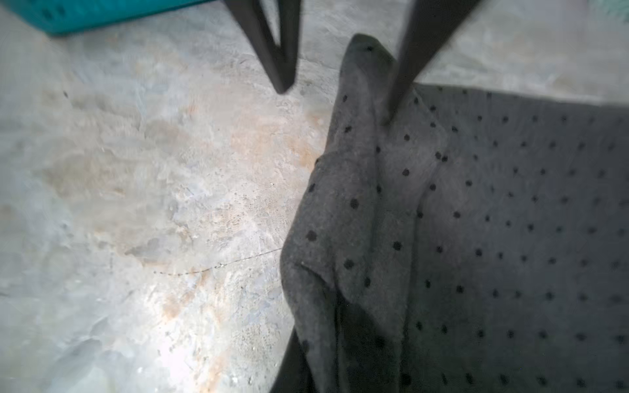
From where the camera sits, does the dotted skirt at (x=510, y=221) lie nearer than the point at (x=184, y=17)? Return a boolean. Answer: true
